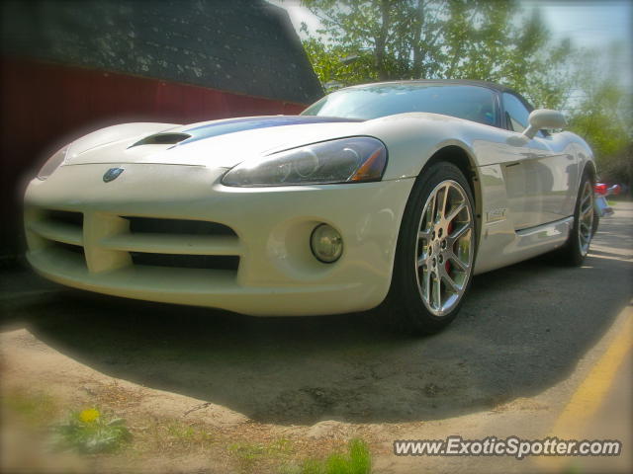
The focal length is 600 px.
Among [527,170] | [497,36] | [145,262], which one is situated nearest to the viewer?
[497,36]

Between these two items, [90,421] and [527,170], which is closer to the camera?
[90,421]

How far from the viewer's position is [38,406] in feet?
1.33

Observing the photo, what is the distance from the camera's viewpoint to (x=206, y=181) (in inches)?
90.6

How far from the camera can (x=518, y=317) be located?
301 centimetres

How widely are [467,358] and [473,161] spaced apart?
1.08 meters

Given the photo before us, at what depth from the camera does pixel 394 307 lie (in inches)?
97.7

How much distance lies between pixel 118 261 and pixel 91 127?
4535 mm

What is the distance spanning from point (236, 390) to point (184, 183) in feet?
2.73

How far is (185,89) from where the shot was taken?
8.29 meters

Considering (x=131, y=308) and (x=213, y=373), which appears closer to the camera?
(x=213, y=373)

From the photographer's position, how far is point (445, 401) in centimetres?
191

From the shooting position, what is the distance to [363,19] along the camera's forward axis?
6.01 meters

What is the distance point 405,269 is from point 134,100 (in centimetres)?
588

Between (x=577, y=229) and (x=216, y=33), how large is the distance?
7.35 meters

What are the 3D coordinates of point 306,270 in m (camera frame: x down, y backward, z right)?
(0.13, -2.30, -0.04)

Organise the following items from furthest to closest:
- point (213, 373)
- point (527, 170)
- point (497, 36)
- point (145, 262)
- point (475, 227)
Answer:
point (527, 170) > point (475, 227) > point (145, 262) > point (213, 373) > point (497, 36)

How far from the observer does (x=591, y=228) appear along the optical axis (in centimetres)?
514

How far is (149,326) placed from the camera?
106 inches

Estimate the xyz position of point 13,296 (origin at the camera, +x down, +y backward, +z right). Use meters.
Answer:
(0.31, -3.14, -1.59)

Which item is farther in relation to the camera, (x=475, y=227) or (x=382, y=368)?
(x=475, y=227)

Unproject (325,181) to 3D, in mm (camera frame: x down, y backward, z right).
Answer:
(-211, -2256, 35)

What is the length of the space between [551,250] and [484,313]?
158cm
